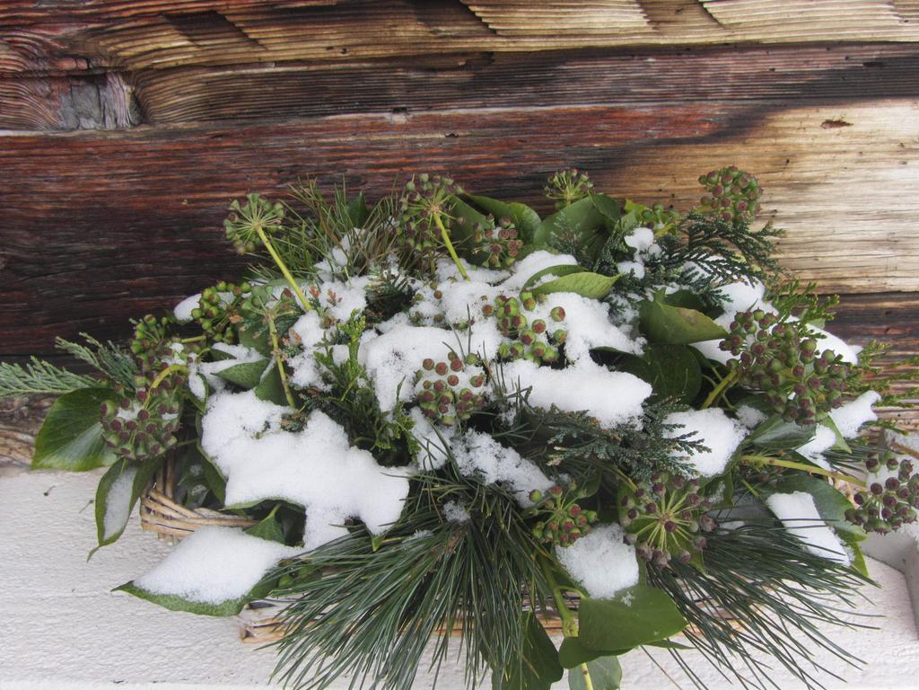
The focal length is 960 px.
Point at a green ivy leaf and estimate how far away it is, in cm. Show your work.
Location: (189, 605)
Edges: (112, 589), (263, 596)
Size in the image = √((263 - 112)² + (596 - 589)²) = 151 px
Actual size ≈ 8.6 cm
Depth = focal length × actual size / size in the image = 960 × 8.6 / 151 = 54.7 cm
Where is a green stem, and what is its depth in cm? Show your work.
Location: (803, 468)
Edges: (741, 455), (866, 485)
Size in the image = √((866 - 741)² + (485 - 455)²) = 129 px
Actual size ≈ 7.1 cm
Depth = focal length × actual size / size in the image = 960 × 7.1 / 129 = 52.8 cm
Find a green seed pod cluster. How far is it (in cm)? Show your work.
Location: (789, 367)
Edges: (730, 326), (842, 403)
Size in the image = √((842 - 730)² + (403 - 326)²) = 136 px
Actual size ≈ 7.3 cm
Depth = focal length × actual size / size in the image = 960 × 7.3 / 136 = 51.5 cm
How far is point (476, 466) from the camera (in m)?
0.56
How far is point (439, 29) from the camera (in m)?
0.64
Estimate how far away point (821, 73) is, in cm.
65.9
